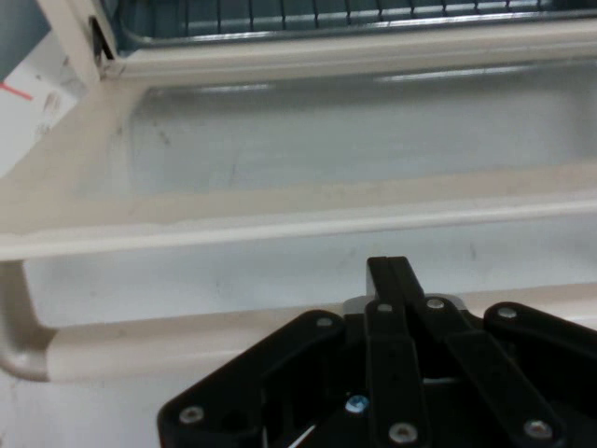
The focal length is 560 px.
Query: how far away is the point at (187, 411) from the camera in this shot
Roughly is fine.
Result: ~4 inches
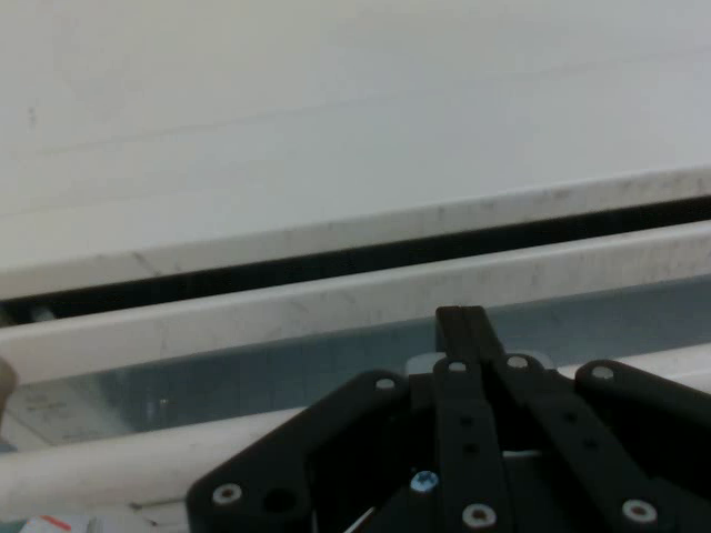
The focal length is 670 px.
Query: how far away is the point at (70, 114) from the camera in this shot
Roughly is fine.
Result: ~9 inches
